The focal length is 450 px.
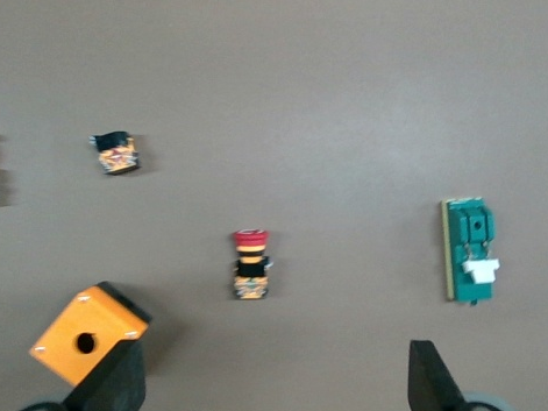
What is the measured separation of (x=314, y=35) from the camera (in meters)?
0.522

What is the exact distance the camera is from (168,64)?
51.8cm

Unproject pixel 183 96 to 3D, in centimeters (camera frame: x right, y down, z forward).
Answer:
(-10.1, -12.4, 51.9)

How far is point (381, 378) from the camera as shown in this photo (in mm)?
531

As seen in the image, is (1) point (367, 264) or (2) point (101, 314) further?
(1) point (367, 264)

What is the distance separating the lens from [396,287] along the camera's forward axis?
0.530 meters

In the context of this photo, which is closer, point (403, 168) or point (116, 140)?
point (116, 140)

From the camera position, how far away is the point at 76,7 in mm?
514

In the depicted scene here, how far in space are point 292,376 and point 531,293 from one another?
1.020 feet

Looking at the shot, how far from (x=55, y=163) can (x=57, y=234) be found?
78 millimetres

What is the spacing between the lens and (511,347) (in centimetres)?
53.4

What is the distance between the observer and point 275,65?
52.1cm

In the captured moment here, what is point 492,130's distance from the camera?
1.738ft

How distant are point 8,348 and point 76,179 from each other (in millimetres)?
199

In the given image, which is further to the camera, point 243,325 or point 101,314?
point 243,325

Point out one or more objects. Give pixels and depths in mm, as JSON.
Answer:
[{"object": "cube", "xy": [91, 334], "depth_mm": 463}]

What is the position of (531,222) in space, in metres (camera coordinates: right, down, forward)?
(0.320, 0.022, 0.533)
